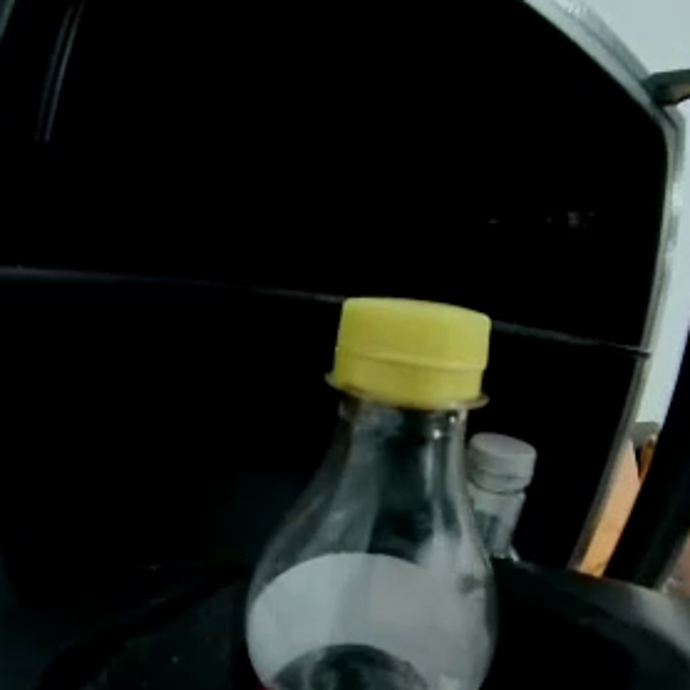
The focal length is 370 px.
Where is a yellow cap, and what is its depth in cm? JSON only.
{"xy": [400, 351], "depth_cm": 6.2}
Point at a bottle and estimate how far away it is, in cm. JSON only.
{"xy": [368, 611], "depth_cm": 6.2}
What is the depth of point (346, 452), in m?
0.07
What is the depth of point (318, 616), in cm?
6.3
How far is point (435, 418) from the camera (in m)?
0.07
